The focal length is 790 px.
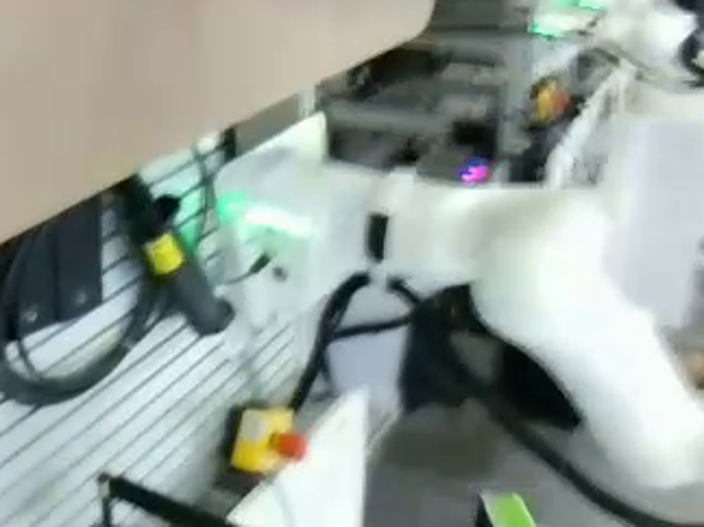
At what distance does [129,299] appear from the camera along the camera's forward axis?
0.725 m

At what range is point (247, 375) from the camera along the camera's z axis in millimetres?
989

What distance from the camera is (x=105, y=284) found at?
690 millimetres

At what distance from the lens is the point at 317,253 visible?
87.3 cm

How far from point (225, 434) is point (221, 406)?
0.165ft

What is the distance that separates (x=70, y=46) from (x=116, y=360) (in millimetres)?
344

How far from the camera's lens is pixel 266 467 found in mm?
974

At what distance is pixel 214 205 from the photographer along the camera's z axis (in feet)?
2.607

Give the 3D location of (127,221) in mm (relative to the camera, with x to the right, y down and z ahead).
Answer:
(-199, -38, 683)

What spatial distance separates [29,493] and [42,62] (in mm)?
417

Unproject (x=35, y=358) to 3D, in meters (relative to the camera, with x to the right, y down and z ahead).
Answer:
(-0.269, 0.083, 0.637)

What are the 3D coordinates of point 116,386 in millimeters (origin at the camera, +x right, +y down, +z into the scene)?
(-229, 123, 750)

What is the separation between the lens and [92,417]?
0.724m

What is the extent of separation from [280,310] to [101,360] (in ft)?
0.870

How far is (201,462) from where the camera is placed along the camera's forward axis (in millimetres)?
932

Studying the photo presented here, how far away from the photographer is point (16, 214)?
0.453 meters

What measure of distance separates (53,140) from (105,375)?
0.307m
